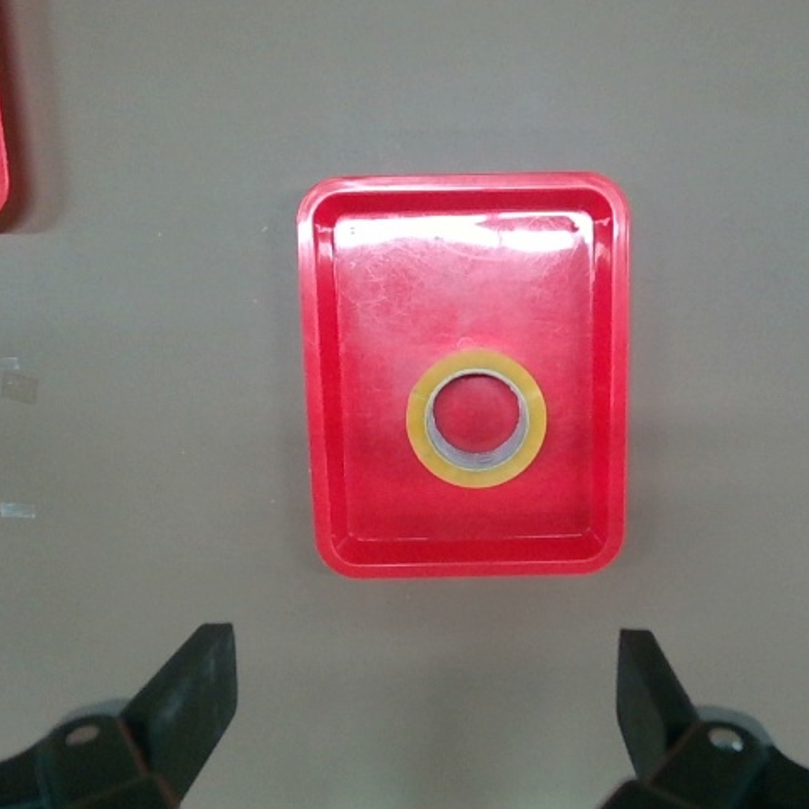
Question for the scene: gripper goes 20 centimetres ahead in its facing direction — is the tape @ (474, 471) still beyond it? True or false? True.
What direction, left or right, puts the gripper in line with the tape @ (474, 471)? Right.
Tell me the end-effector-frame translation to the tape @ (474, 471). 1.3 centimetres to the right, 3.3 centimetres down, 36.0 centimetres forward.
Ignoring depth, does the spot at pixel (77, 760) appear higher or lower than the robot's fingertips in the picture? Lower.
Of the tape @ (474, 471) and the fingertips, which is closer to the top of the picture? The tape @ (474, 471).
